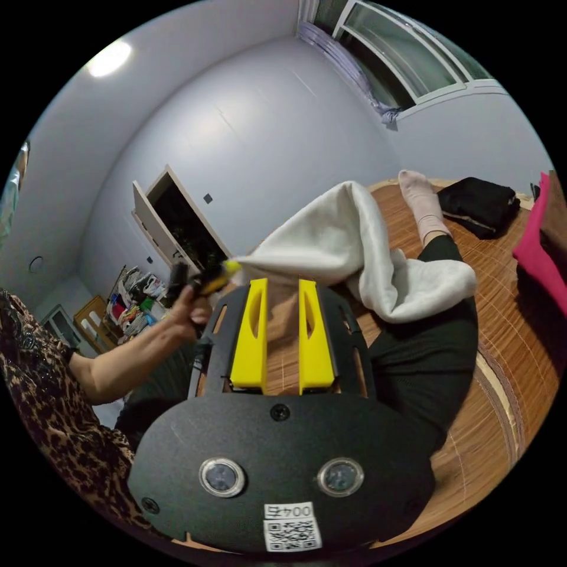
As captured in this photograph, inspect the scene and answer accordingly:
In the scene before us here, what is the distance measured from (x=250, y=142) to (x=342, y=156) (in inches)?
45.23

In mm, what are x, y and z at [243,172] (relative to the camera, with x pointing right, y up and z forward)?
(-528, 1481, 1777)

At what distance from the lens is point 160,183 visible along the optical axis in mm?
1831

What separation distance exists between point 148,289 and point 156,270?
43.0 cm

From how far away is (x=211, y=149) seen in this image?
1595 mm

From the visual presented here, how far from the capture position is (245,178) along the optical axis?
1.81 meters

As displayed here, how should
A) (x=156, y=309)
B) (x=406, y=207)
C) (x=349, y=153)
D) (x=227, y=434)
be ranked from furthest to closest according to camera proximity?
(x=156, y=309), (x=349, y=153), (x=406, y=207), (x=227, y=434)

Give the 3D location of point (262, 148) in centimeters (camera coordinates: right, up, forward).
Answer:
(-27.8, 173.0, 160.6)

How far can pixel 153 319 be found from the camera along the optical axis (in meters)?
2.05

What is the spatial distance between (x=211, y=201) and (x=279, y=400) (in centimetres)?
251.2

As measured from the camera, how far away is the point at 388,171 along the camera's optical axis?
1598 mm

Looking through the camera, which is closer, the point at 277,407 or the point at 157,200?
the point at 277,407

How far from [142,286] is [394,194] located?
10.571 ft

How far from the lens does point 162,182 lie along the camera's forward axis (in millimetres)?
1829

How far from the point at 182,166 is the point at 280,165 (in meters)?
1.42

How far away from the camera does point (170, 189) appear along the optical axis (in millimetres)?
1984

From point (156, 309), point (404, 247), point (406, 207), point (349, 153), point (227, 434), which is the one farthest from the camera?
point (156, 309)

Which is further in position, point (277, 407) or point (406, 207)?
point (406, 207)

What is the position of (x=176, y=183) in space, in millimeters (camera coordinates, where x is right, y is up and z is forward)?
(-1585, 1539, 1839)

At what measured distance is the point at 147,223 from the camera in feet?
6.33

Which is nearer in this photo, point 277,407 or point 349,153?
point 277,407

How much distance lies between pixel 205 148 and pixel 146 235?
162.4 centimetres

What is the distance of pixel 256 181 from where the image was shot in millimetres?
1835
